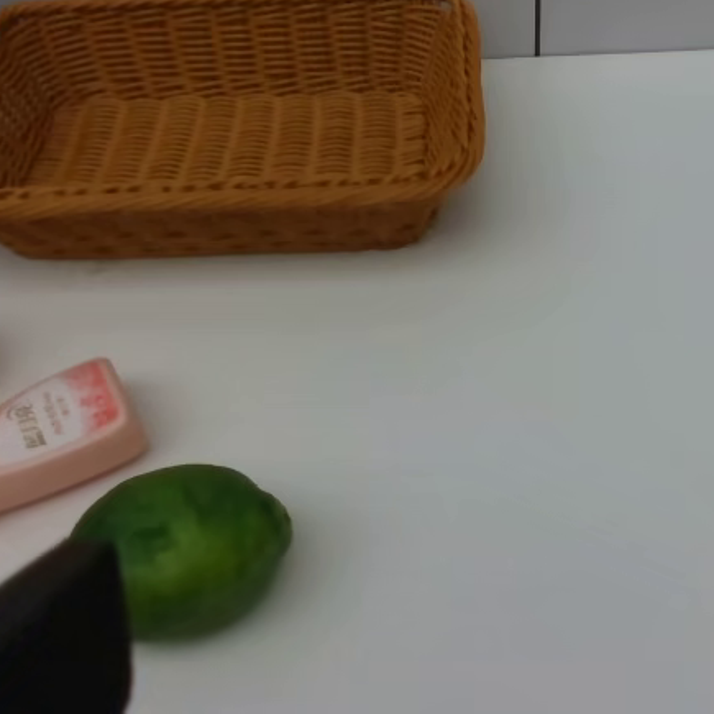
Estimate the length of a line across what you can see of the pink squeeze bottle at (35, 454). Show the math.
True size ~ 4.7 cm
Opposite edges: (11, 400), (52, 493)
Size in pixels = sqrt((52 - 11)**2 + (493 - 400)**2) = 102 px
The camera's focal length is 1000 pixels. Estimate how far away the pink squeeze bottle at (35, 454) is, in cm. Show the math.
Distance from the camera = focal length * true size / size in pixels = 1000 * 4.7 / 102 = 46.1 cm
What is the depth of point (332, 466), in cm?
45.6
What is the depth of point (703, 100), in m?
0.645
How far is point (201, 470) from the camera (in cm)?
39.6
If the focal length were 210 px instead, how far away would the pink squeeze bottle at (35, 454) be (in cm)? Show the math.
Distance from the camera = focal length * true size / size in pixels = 210 * 4.7 / 102 = 9.7 cm
